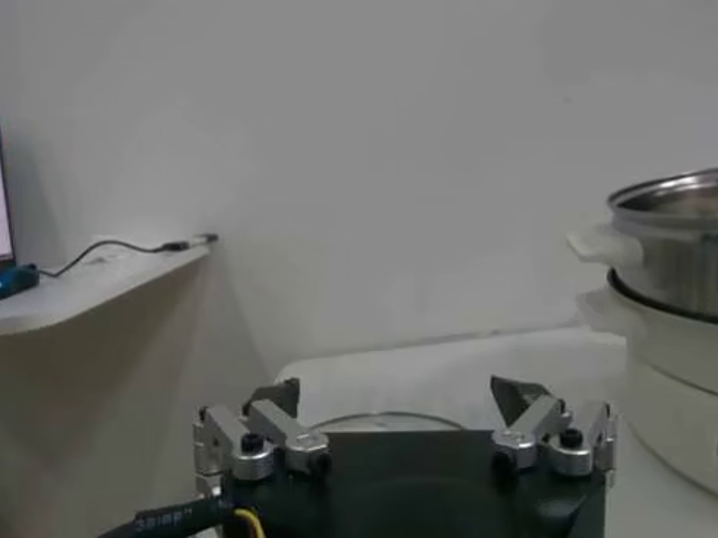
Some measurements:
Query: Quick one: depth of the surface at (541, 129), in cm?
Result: 65.3 cm
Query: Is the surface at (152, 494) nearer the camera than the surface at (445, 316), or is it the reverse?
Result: The surface at (445, 316)
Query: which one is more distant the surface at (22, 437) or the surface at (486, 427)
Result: The surface at (22, 437)
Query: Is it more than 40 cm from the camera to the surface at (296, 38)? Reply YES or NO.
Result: YES
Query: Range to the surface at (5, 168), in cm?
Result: 74.1 cm
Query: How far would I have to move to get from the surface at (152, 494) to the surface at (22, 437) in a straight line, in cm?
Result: 26.7 cm
